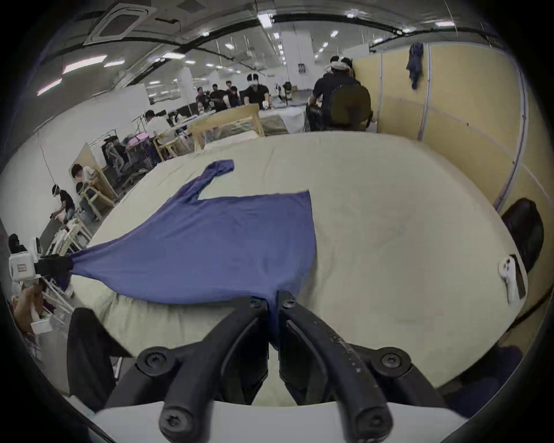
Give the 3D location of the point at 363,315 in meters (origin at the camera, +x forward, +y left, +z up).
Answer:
(0.209, -0.137, -0.148)

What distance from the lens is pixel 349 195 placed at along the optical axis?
16.35 inches

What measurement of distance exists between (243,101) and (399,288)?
3.257 meters

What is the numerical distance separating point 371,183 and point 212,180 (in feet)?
1.907

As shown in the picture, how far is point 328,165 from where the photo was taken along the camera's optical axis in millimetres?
552

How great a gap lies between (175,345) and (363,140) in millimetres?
1071

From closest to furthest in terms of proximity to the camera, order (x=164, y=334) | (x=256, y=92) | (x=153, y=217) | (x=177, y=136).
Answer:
1. (x=164, y=334)
2. (x=153, y=217)
3. (x=256, y=92)
4. (x=177, y=136)

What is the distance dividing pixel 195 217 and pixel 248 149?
545 millimetres

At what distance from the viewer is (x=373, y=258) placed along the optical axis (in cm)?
27.5

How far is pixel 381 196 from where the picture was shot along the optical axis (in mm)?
393

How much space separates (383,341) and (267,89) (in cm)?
342.3

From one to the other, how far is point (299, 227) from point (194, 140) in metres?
1.192

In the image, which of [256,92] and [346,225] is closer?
[346,225]

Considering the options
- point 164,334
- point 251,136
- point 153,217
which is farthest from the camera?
point 251,136

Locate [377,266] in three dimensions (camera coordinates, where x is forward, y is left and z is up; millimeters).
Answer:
(261, -186, -83)

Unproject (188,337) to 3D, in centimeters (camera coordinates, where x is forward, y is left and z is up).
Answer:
(21.6, 15.8, -20.6)

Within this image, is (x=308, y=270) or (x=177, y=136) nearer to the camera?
(x=308, y=270)

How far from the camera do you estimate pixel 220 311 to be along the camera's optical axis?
24.7 cm

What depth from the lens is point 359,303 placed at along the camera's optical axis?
0.224m

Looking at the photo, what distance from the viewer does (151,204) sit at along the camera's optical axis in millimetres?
588

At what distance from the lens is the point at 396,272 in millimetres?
243

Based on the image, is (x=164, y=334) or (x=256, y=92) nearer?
(x=164, y=334)

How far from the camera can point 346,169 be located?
1.688ft
